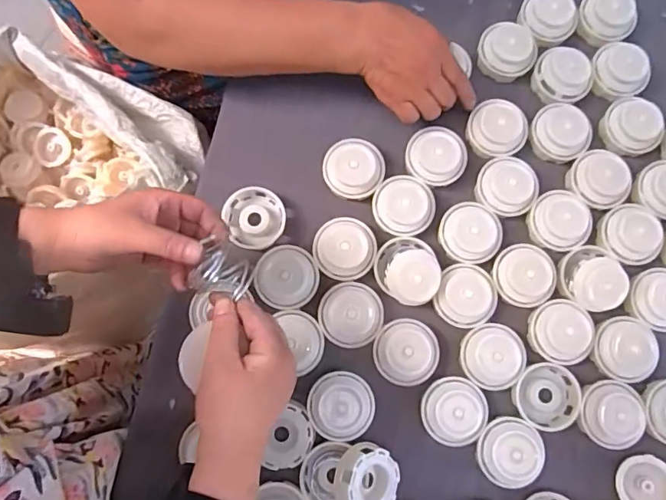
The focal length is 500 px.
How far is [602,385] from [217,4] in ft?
1.629

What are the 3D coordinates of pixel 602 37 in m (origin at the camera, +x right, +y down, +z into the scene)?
(0.293, -0.231, 0.537)

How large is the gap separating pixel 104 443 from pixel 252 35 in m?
0.390

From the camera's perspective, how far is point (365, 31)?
452 mm

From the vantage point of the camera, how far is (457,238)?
486 mm

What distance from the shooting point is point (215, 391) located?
0.316 m

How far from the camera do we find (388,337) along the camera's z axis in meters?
0.473

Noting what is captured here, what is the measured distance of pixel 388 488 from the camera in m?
0.444

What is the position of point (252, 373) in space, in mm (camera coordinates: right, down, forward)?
(-51, 78, 317)

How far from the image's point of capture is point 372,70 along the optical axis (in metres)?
0.463

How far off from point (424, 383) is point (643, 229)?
26.1cm

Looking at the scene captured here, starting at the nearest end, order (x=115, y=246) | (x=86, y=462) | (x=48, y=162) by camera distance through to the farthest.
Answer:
(x=115, y=246)
(x=86, y=462)
(x=48, y=162)

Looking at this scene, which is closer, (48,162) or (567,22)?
(567,22)

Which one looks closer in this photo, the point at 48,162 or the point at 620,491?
the point at 620,491

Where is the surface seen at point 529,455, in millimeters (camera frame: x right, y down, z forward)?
(173, 182, 438)

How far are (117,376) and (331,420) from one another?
307 millimetres

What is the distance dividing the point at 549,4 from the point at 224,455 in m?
0.534

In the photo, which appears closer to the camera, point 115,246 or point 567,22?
point 115,246

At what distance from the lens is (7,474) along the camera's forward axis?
0.837ft

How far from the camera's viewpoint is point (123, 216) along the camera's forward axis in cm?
35.3

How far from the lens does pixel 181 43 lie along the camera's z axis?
1.468 feet

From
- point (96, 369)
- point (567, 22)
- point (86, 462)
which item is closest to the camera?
point (86, 462)

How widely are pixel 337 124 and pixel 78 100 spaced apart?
0.348 m
